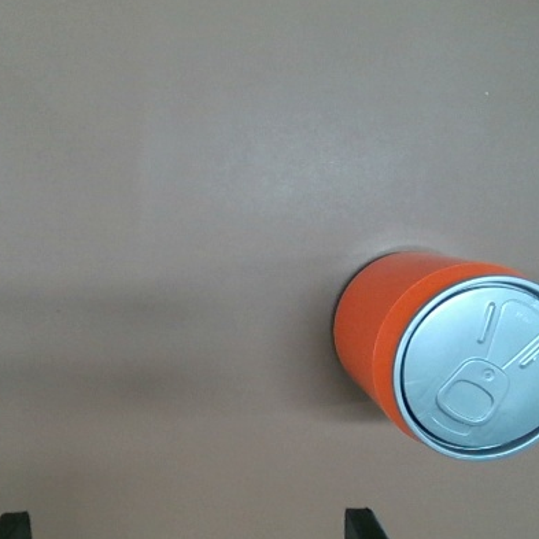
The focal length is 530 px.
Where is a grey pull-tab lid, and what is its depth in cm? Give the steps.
Pixel: (490, 353)
Opposite edges: (488, 277), (488, 457)
Apparent size = 457 - 277 = 180 px
Physical size: about 15.7 cm
Distance = focal length * physical size / apparent size = 530 * 15.7 / 180 = 46.2 cm
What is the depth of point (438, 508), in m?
0.696
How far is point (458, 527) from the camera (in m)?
0.701
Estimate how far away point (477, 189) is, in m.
0.616
